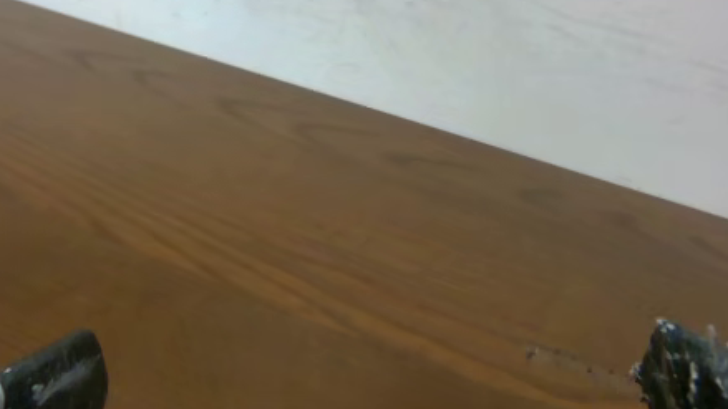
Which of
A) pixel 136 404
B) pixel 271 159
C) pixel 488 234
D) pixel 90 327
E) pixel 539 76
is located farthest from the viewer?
pixel 539 76

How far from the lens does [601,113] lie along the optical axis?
0.54 m

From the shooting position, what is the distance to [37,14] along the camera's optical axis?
0.69 m

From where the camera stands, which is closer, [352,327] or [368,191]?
[352,327]

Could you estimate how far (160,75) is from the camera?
592mm

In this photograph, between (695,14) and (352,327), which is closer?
(352,327)

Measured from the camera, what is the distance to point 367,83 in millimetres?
606

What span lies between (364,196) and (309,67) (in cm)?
22.6

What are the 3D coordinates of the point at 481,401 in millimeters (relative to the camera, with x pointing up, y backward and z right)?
(-112, -307, 67)

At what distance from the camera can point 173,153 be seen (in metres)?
0.46

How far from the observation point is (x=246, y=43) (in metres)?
0.63

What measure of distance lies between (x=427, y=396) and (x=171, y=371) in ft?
0.46

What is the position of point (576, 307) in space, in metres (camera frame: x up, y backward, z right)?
(-0.075, -0.393, 0.154)

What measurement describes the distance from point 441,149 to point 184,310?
33.2 centimetres

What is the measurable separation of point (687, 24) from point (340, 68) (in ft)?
1.13

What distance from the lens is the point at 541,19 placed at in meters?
0.52

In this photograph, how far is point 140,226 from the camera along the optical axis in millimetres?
377

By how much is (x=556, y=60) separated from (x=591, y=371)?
31.9 cm

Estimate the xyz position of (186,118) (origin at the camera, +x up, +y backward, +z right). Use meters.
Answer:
(0.084, -0.522, -0.173)

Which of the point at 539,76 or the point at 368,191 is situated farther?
the point at 539,76

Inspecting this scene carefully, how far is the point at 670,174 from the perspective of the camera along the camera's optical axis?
1.811 feet

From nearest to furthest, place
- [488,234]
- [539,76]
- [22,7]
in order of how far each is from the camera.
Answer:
[488,234], [539,76], [22,7]

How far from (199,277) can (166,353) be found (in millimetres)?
64
